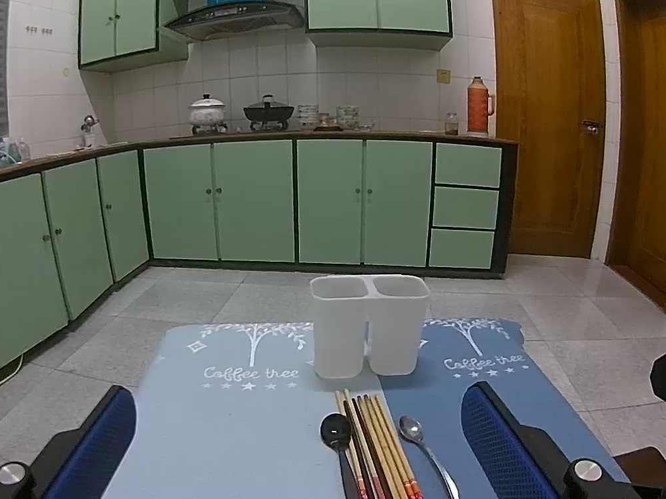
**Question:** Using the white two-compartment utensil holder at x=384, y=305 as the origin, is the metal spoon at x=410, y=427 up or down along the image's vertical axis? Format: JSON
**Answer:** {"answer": "down"}

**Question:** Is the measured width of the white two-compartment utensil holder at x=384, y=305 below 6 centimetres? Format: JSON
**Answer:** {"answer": false}

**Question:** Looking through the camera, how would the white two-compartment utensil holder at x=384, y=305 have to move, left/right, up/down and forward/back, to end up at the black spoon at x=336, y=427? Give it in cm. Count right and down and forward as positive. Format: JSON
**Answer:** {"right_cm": -6.3, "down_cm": 13.2, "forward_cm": -6.4}

